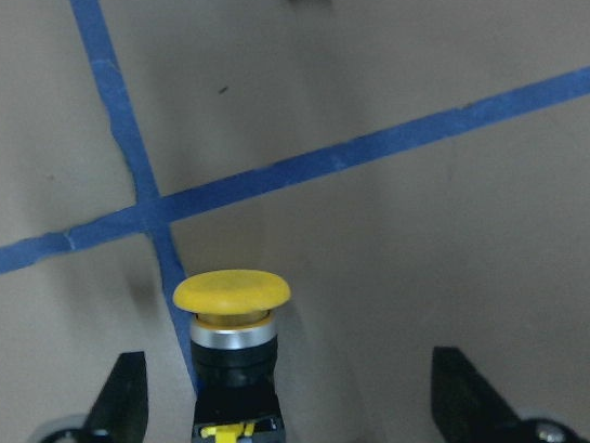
Query: How far should the hand move laterally to line up with the yellow button near (225, 291) in m? Number only. Use signs: + is right.
Result: -0.019
Query: Does the robot need to move its hand up or down, as its camera sees things, to point at the yellow button near (225, 291)?
Result: up
